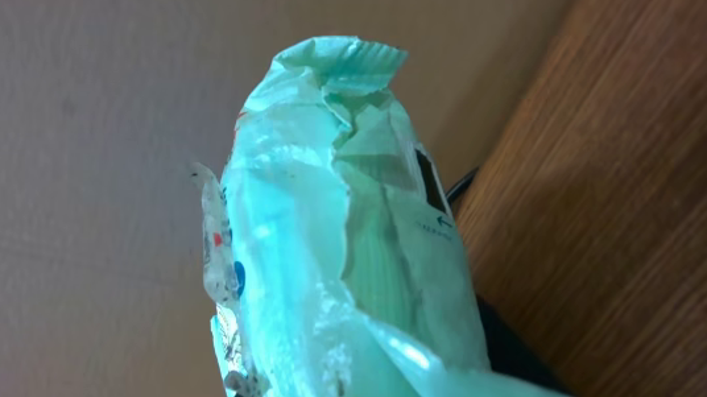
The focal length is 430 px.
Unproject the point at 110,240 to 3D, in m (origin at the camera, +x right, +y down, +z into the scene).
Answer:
(-0.121, 0.021, 0.207)

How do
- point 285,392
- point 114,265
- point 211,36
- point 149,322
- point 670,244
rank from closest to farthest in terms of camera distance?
point 285,392
point 670,244
point 211,36
point 114,265
point 149,322

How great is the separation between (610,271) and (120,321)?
0.779ft

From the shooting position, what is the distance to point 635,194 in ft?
0.547

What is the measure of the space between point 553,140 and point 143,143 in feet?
0.632

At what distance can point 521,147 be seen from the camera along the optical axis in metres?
0.226

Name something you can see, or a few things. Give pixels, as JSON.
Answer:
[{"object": "pale green crinkled plastic packet", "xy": [337, 215]}]

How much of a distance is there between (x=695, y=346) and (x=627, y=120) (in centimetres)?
8.7

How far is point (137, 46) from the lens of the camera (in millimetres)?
171

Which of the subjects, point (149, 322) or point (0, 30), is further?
point (149, 322)

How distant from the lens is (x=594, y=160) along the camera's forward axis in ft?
0.610

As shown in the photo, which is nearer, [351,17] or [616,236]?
[616,236]

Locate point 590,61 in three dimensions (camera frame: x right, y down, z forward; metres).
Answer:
(0.109, -0.063, 0.200)

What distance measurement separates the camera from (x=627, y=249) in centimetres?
16.4

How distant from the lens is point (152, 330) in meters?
0.237

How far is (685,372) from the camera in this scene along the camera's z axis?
13.9cm

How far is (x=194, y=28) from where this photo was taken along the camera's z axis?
17.4cm
